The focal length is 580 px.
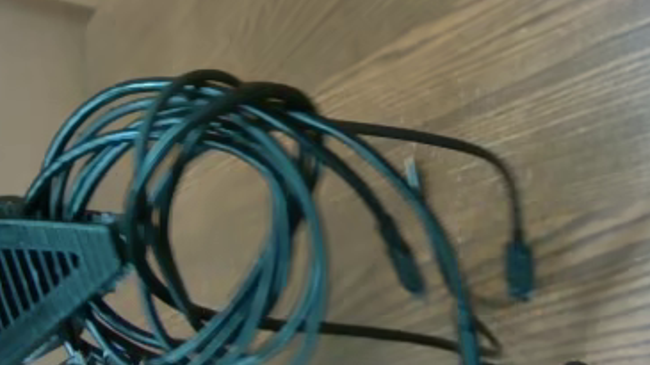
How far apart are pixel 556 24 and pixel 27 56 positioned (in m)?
0.900

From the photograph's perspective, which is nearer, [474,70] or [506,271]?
[506,271]

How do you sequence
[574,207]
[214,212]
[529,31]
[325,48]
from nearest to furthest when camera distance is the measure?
1. [574,207]
2. [529,31]
3. [325,48]
4. [214,212]

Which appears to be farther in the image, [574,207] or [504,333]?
[504,333]

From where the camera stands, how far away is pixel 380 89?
18.10 inches

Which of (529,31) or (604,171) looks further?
(529,31)

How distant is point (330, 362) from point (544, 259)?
0.226 meters

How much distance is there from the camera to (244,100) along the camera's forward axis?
17.7 cm

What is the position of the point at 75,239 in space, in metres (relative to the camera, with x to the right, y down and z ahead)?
(-0.085, 0.019, 0.198)

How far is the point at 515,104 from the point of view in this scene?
36.6 cm

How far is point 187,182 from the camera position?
2.352 feet

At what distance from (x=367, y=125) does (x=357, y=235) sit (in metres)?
0.091

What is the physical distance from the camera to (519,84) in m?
0.364

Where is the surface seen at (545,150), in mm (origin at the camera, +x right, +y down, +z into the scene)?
(135, -20, 348)

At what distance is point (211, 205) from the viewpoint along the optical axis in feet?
2.200

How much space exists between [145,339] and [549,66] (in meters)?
0.275

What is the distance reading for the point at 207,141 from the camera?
18.2 cm

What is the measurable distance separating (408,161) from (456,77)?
0.073 meters

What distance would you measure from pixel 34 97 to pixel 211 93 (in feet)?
2.990

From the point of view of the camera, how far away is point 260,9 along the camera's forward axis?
1.967 feet

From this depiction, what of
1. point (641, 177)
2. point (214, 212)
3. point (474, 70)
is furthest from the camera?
point (214, 212)

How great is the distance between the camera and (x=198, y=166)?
69.7 cm

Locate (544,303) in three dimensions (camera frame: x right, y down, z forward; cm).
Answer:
(13.3, 7.3, 34.7)
